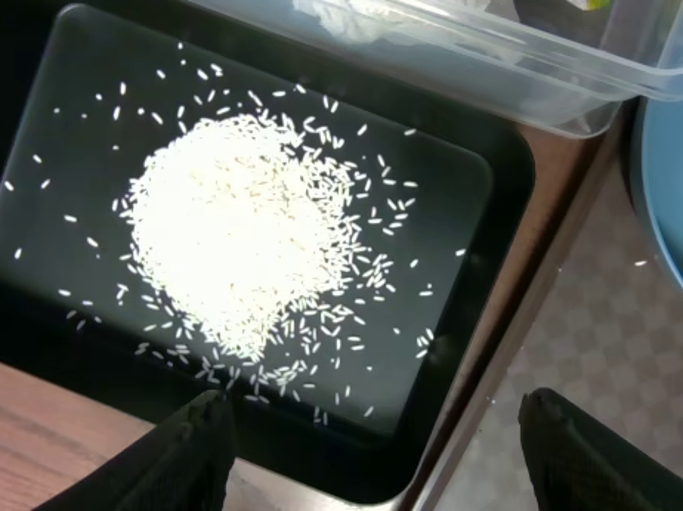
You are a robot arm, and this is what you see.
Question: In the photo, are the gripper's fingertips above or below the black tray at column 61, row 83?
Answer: The gripper's fingertips appear below the black tray at column 61, row 83 in the photo.

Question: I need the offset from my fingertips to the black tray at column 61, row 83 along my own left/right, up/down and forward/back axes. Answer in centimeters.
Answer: The fingertips need to go 16.7 centimeters left, 3.8 centimeters up and 19.7 centimeters forward.

